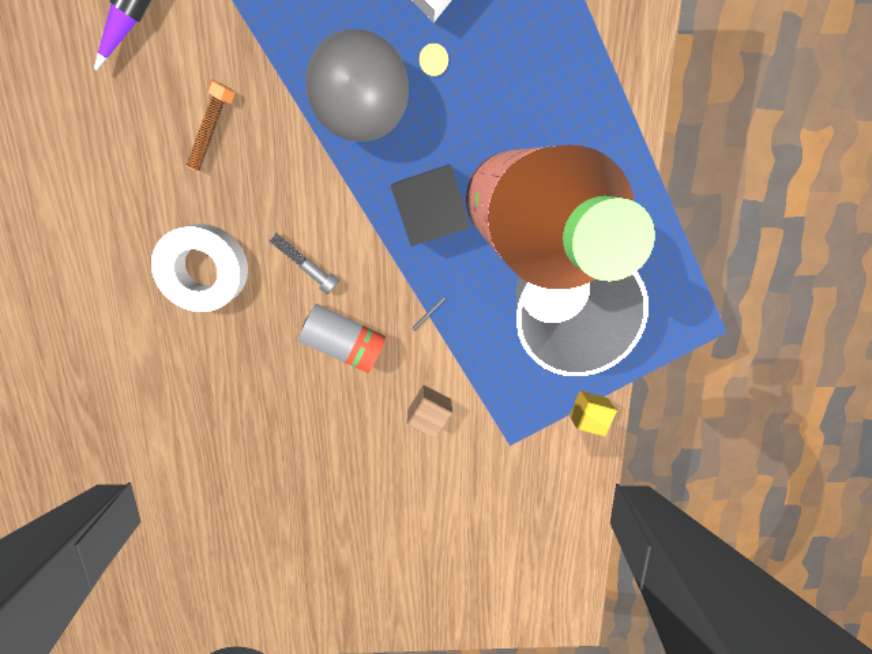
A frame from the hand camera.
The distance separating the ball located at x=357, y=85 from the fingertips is 0.265 metres.
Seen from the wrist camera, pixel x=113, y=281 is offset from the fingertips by 0.240 metres to the left.
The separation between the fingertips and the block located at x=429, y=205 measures 0.265 metres.
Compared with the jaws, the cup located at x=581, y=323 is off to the right.
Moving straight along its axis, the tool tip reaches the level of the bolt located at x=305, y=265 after 0.290 metres.
